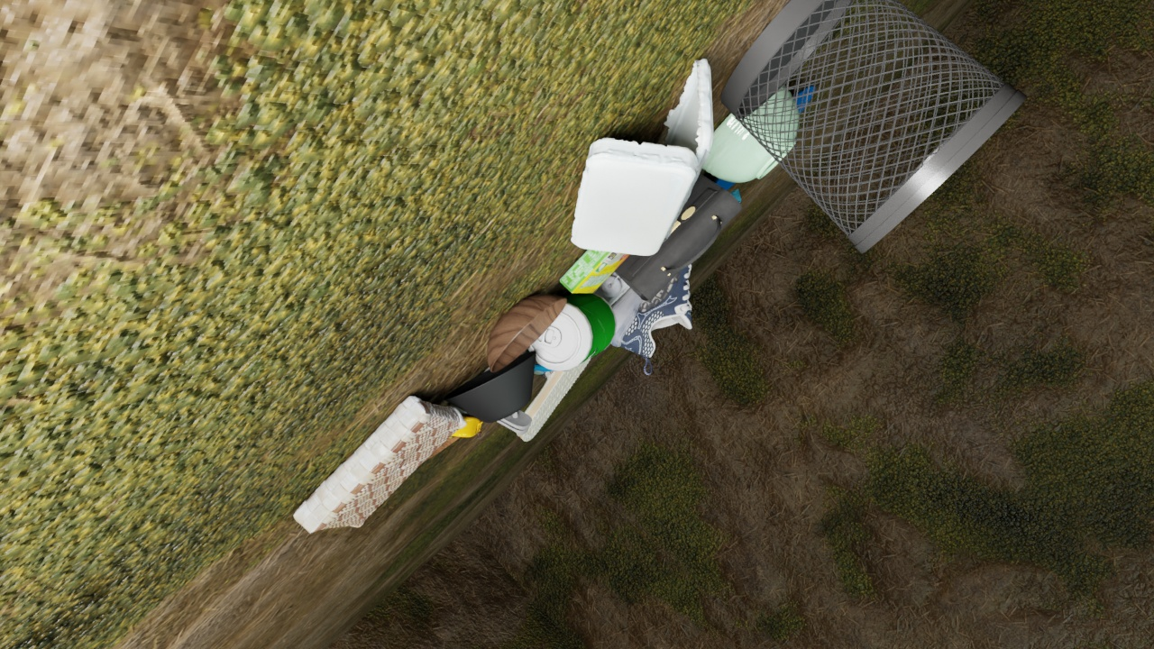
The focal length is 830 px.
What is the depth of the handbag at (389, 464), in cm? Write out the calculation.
Endpoints: (311, 532), (441, 405)
Physical span ≈ 20.2 cm
Span in the image = sqrt((441 - 311)^2 + (532 - 405)^2) = 182 px
Depth = focal length * physical span / span in the image = 830 * 20.2 / 182 = 92.1 cm
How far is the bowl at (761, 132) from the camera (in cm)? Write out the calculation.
Endpoints: (793, 94), (714, 177)
Physical span ≈ 14.7 cm
Span in the image = sqrt((793 - 714)^2 + (177 - 94)^2) = 115 px
Depth = focal length * physical span / span in the image = 830 * 14.7 / 115 = 106.1 cm
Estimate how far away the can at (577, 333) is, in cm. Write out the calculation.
Endpoints: (598, 296), (539, 372)
Physical span ≈ 12.6 cm
Span in the image = sqrt((598 - 539)^2 + (372 - 296)^2) = 96 px
Depth = focal length * physical span / span in the image = 830 * 12.6 / 96 = 108.9 cm
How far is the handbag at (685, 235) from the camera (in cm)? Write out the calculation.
Endpoints: (726, 190), (633, 291)
Physical span ≈ 17.6 cm
Span in the image = sqrt((726 - 633)^2 + (291 - 190)^2) = 137 px
Depth = focal length * physical span / span in the image = 830 * 17.6 / 137 = 106.6 cm
